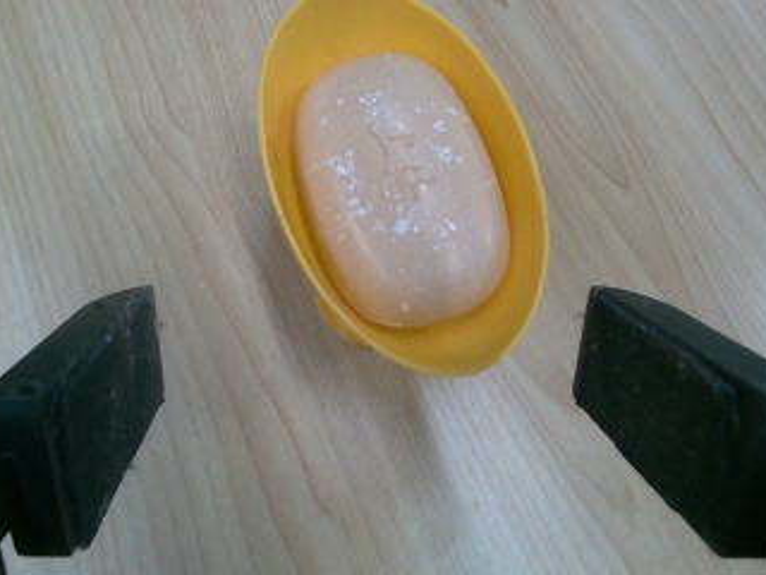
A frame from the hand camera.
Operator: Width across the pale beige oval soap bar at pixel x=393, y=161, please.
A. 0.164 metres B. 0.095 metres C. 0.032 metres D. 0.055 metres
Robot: D.
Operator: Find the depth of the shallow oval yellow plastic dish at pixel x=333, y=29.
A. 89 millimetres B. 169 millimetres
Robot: B.
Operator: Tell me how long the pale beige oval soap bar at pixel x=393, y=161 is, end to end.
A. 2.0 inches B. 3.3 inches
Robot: B.
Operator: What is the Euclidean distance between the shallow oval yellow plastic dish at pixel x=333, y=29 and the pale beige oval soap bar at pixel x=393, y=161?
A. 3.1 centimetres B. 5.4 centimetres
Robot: B.
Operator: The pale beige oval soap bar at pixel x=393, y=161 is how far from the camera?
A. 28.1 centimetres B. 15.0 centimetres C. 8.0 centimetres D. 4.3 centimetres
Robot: B.
